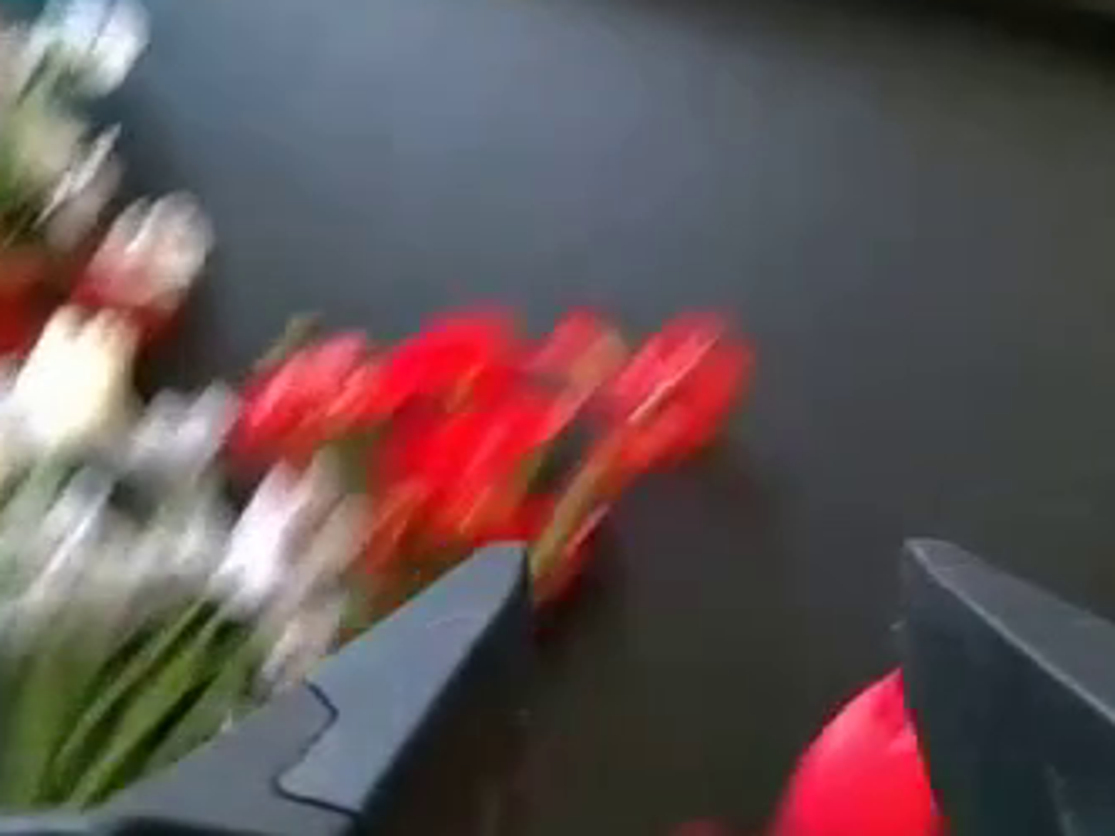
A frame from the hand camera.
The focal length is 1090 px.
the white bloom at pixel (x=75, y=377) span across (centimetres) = 3
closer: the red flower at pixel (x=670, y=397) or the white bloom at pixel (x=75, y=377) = red flower
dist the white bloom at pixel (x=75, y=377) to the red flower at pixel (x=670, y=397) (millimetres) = 199
